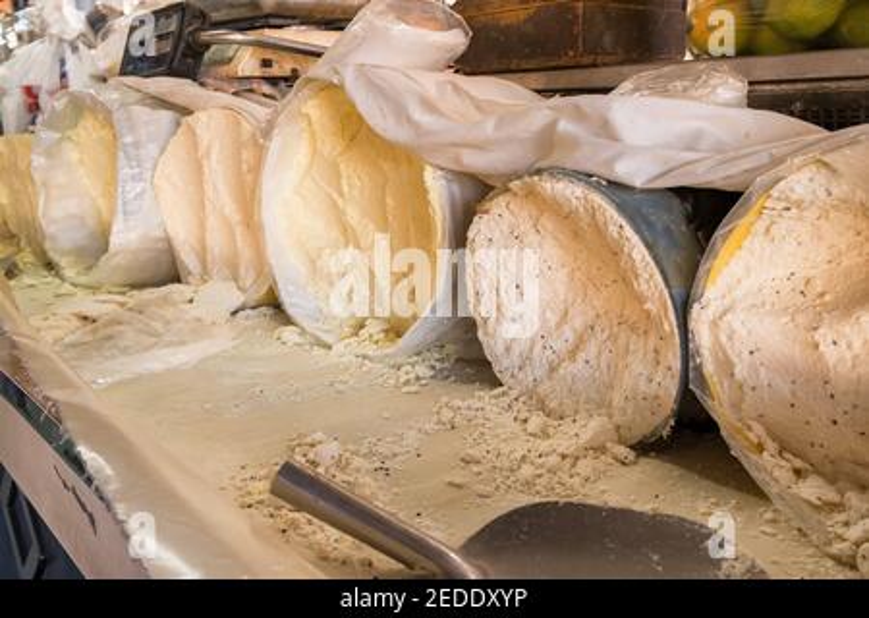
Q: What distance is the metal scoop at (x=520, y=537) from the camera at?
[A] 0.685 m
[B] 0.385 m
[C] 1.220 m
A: [A] 0.685 m
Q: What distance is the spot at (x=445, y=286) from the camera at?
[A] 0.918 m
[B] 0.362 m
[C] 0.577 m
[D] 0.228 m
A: [A] 0.918 m
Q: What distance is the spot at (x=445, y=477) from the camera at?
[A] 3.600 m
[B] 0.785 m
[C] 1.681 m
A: [B] 0.785 m
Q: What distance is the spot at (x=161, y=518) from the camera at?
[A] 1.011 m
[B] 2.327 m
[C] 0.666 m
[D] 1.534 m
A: [C] 0.666 m
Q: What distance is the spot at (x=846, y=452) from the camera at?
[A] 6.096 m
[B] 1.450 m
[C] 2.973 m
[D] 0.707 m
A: [D] 0.707 m
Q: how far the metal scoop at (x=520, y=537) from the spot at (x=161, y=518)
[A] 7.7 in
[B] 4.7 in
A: [A] 7.7 in
